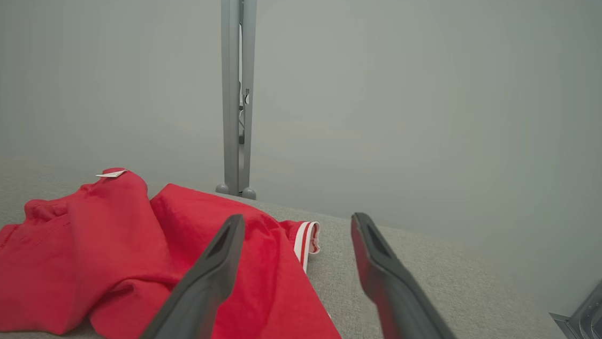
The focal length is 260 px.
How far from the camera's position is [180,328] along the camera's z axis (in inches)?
2.25

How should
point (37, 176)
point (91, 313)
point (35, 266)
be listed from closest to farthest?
1. point (91, 313)
2. point (35, 266)
3. point (37, 176)

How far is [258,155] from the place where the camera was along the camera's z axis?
2.299 feet

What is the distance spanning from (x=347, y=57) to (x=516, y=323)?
0.532m

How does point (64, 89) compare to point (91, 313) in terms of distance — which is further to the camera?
point (64, 89)

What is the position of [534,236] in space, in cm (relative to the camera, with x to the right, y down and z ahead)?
(55.6, 15.8, 60.9)

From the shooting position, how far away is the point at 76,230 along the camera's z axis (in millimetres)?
228

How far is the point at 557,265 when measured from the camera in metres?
0.616

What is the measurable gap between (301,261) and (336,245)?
0.327 feet

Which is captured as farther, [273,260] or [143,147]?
[143,147]

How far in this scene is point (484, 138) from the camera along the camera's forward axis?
57.5 cm

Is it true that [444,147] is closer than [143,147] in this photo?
Yes

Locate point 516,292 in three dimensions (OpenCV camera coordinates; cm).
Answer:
(27.3, 15.4, 31.7)

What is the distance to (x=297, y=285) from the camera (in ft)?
0.670

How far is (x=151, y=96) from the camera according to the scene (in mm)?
687

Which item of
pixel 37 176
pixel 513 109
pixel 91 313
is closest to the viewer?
pixel 91 313

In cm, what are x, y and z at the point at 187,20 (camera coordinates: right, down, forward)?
(-25.4, -33.3, 61.3)

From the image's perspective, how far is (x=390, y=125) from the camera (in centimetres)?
60.9

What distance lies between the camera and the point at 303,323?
0.176 meters

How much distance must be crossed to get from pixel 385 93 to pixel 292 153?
0.826ft

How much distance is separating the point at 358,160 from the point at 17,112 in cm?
103.5

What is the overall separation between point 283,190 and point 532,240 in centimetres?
62.1

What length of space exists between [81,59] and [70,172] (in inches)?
16.56
